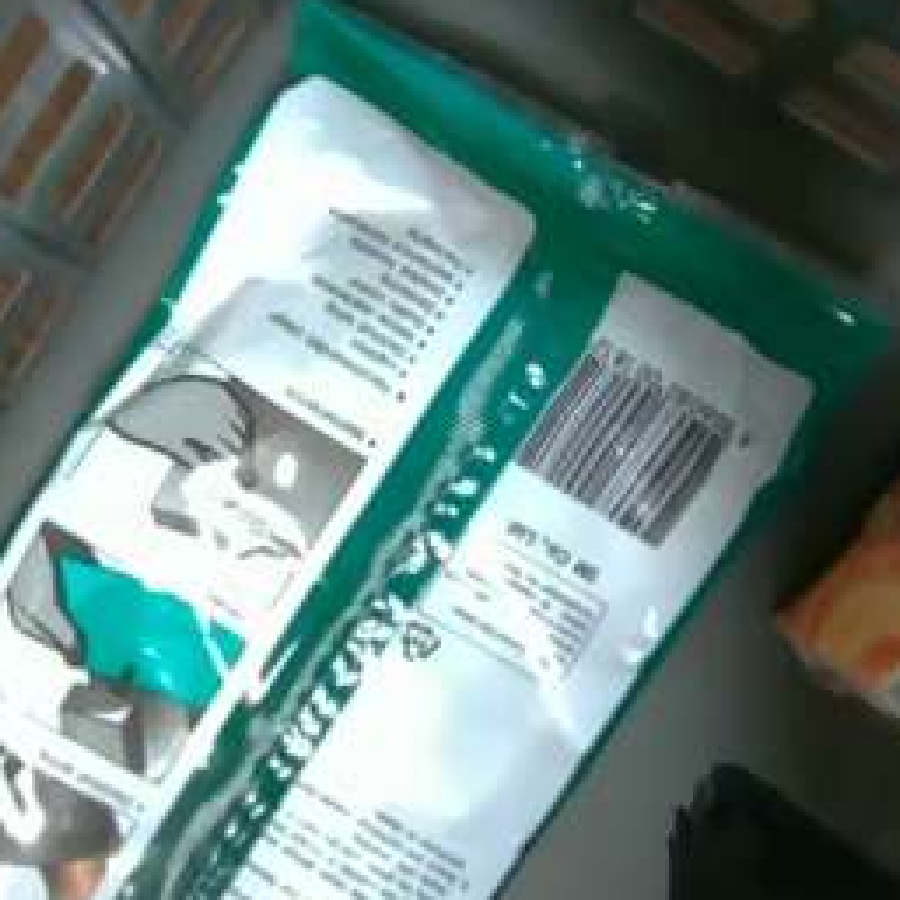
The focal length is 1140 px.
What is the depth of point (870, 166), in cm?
23.1
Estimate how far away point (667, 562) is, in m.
0.241
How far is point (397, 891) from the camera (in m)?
0.249
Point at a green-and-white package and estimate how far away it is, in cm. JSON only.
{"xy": [478, 386], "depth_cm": 23.5}
